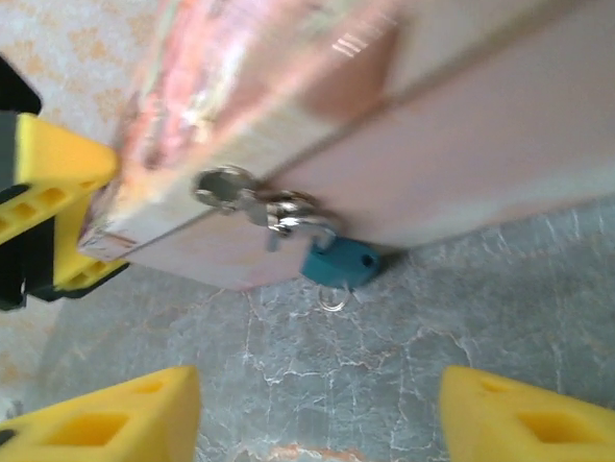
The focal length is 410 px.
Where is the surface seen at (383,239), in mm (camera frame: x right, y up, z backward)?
(27, -3, -144)

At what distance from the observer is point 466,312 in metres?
0.13

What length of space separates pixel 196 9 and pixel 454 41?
139 mm

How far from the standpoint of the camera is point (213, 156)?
0.336ft

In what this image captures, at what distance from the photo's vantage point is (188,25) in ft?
0.56

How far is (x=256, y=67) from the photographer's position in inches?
3.74

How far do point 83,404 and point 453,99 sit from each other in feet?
0.29

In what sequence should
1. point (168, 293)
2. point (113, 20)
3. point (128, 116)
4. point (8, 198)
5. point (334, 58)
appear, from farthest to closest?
1. point (113, 20)
2. point (168, 293)
3. point (128, 116)
4. point (8, 198)
5. point (334, 58)

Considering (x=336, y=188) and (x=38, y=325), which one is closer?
(x=336, y=188)

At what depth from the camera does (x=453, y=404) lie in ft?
0.28

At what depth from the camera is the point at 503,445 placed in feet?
0.21

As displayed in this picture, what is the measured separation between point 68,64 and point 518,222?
69.6cm

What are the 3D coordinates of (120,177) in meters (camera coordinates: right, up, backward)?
(-0.077, 0.022, -0.170)

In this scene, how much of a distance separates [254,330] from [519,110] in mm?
164

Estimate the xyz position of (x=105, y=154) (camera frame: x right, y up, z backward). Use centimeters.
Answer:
(-8.9, 3.3, -18.1)

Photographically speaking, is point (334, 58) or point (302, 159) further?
point (302, 159)

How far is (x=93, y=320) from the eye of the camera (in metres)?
0.43

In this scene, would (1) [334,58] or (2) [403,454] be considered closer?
(1) [334,58]

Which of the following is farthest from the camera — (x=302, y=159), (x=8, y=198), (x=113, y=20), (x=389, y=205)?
(x=113, y=20)

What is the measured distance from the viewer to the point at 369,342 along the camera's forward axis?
0.496ft

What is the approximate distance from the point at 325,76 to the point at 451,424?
76mm

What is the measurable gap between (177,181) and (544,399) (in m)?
0.10

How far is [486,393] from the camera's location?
75mm
